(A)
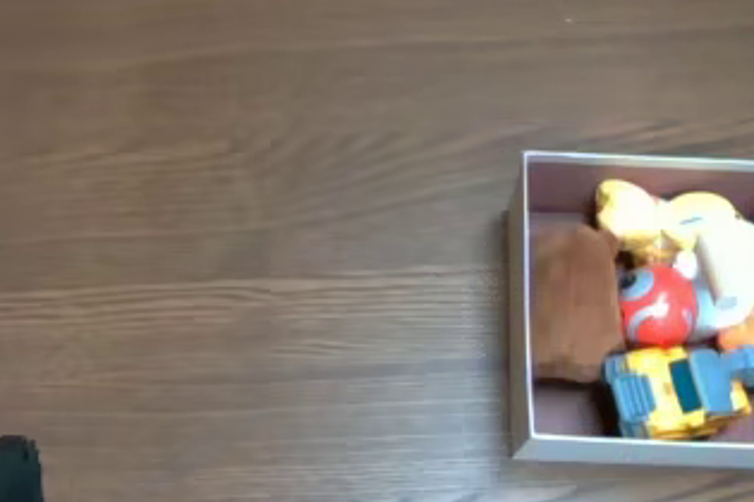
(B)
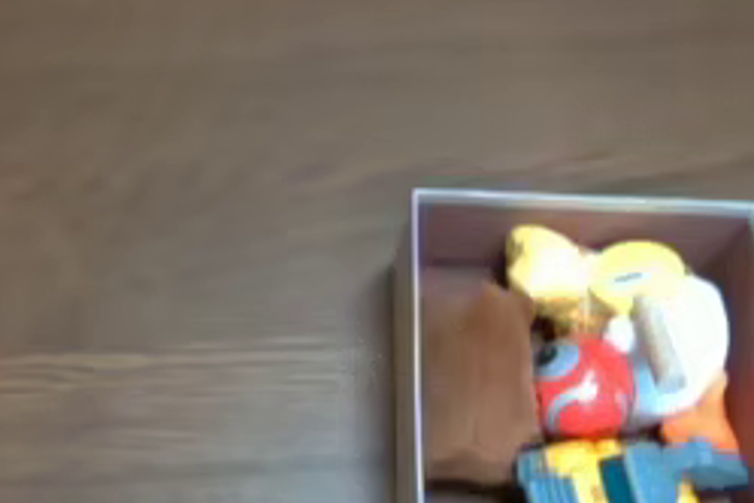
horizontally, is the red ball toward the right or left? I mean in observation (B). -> right
